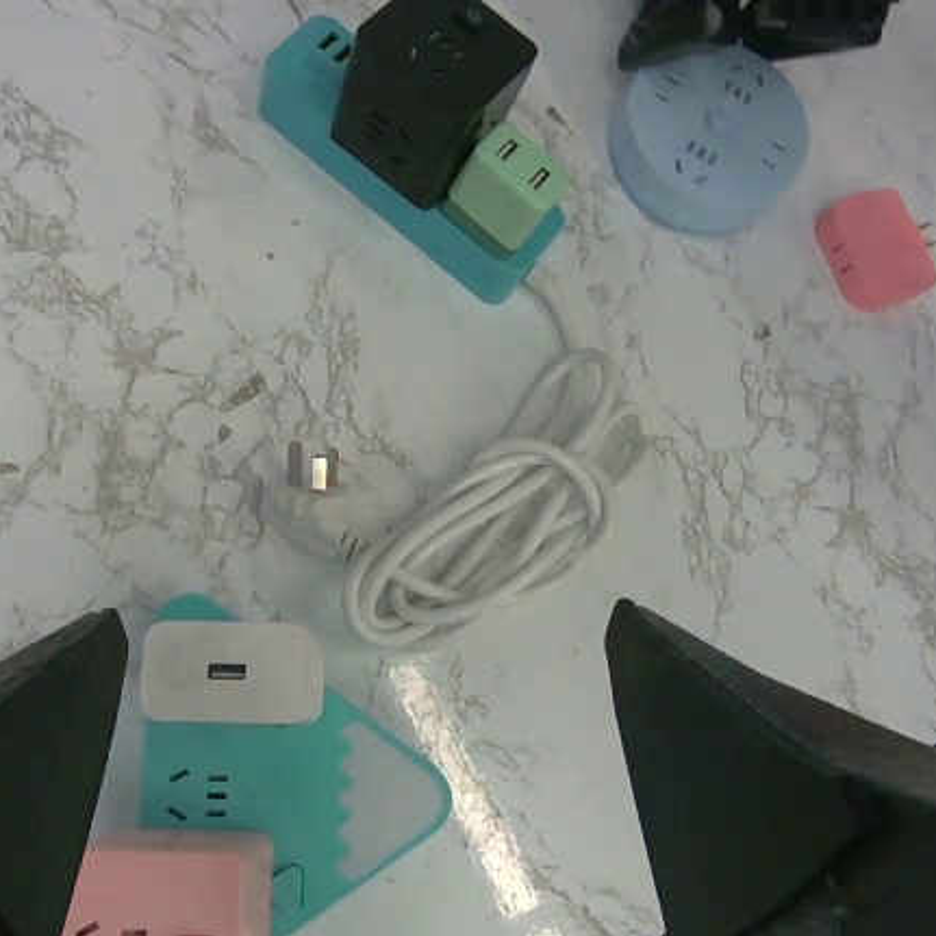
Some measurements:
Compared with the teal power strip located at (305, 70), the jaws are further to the right in the image.
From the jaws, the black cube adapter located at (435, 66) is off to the right as seen in the photo.
